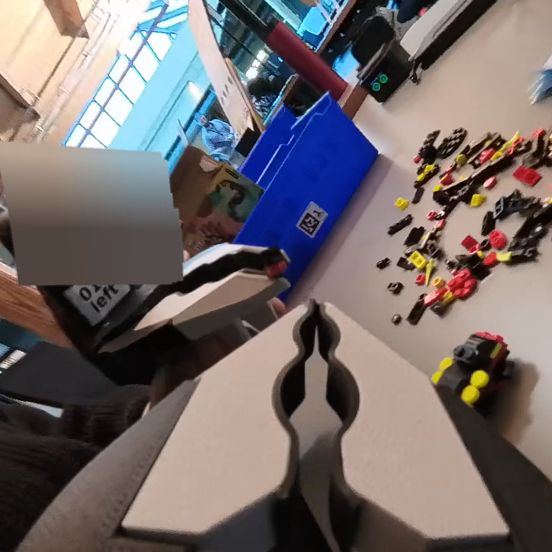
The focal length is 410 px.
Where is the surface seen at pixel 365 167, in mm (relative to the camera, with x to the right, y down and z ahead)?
(126, -144, 590)

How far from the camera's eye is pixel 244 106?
133.2 cm

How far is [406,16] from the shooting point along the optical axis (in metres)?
2.867

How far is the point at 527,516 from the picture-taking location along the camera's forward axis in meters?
0.057

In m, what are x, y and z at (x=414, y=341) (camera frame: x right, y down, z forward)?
(0.094, 0.045, 0.265)

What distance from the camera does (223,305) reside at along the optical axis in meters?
0.203

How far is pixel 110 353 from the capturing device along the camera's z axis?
23.7 centimetres

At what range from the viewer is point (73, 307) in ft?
0.919

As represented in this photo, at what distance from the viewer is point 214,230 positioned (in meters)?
0.648

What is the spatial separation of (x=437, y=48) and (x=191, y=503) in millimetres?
680

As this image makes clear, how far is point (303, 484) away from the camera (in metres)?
0.278

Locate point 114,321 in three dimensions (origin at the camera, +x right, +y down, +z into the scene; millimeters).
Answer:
(-103, 32, 277)

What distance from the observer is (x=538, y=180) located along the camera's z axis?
0.826 ft

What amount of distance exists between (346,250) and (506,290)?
271 millimetres
